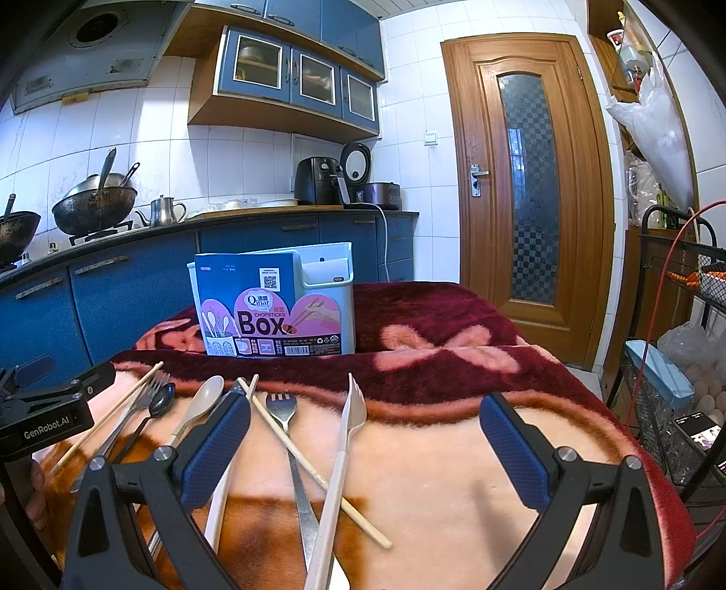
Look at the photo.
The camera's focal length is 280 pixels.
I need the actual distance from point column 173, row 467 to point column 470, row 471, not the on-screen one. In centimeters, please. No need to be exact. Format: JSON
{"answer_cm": 14}
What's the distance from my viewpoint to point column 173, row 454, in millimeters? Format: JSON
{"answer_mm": 60}
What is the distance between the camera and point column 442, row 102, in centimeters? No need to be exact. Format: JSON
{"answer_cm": 121}
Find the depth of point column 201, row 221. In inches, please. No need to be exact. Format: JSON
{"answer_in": 24}
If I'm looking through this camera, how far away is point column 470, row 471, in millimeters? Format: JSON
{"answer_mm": 131}
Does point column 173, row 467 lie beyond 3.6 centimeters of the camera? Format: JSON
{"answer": true}
